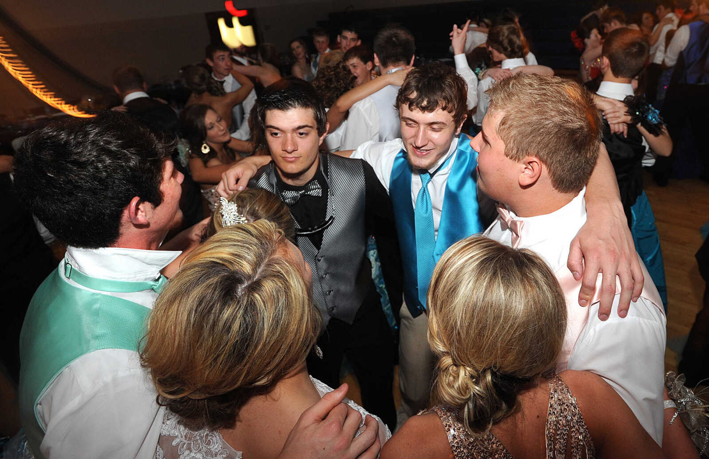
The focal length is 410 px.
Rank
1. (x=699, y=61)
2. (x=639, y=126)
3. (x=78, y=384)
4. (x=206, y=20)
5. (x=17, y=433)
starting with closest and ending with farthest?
(x=78, y=384) < (x=17, y=433) < (x=639, y=126) < (x=699, y=61) < (x=206, y=20)

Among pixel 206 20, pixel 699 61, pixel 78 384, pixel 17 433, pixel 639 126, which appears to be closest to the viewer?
pixel 78 384

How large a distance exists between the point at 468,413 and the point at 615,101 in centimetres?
208

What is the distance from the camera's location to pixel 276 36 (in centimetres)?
892

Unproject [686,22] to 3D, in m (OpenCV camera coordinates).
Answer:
(3.66, -2.28, 4.58)

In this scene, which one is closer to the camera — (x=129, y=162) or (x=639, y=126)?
(x=129, y=162)

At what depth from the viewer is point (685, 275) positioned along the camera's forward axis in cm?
324

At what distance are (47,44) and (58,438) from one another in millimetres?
6025

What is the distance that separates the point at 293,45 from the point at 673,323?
17.9 ft

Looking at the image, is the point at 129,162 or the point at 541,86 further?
the point at 541,86

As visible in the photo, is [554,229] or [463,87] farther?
[463,87]

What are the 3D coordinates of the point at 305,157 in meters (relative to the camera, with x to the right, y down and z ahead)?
(-0.22, -0.32, 1.85)

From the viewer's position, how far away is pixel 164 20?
6477mm

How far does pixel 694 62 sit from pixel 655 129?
330 centimetres

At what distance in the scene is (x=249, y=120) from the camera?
10.3 feet

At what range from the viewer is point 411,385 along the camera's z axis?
2053mm

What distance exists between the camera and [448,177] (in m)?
1.88

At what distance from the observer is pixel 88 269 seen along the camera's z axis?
3.53 feet

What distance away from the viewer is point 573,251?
116cm

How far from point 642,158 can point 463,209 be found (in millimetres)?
1328

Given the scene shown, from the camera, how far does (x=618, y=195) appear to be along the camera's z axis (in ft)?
4.34

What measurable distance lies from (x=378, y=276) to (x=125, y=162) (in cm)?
161

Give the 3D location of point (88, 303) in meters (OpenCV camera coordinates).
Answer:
(-0.67, 0.19, 1.04)
